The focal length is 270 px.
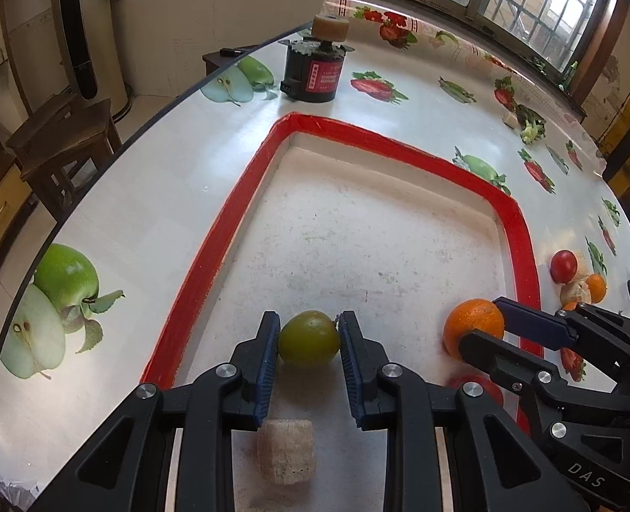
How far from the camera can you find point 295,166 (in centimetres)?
18.9

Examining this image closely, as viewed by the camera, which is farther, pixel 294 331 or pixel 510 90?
pixel 510 90

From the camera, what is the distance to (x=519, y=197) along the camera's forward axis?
238 mm

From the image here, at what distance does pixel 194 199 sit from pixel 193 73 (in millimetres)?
1670

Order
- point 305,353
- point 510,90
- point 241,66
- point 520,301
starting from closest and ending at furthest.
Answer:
point 305,353
point 520,301
point 241,66
point 510,90

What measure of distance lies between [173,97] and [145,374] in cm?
195.7

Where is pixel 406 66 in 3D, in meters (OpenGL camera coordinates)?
(0.163, 0.328, -0.366)

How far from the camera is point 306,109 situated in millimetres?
236

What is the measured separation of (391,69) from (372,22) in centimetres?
15.4

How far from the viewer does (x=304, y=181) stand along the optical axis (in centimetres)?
18.3

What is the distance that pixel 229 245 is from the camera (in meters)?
0.14

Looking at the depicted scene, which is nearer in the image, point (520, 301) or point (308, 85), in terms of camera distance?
point (520, 301)

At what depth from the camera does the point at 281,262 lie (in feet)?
0.49

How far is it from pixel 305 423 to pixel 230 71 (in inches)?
11.30

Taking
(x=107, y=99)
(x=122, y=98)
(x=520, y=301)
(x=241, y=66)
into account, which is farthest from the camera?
(x=122, y=98)

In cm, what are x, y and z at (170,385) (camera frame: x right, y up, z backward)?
(-6.4, -5.8, -9.8)

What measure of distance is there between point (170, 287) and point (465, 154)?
0.30 m

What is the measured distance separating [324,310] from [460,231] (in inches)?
4.97

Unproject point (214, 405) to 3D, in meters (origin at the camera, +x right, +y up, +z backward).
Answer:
(-0.027, -0.040, -0.061)

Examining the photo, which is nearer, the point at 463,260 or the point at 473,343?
the point at 473,343

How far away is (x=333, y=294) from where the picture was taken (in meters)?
0.15

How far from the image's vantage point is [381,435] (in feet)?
0.37

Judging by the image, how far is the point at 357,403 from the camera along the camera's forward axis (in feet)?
0.23
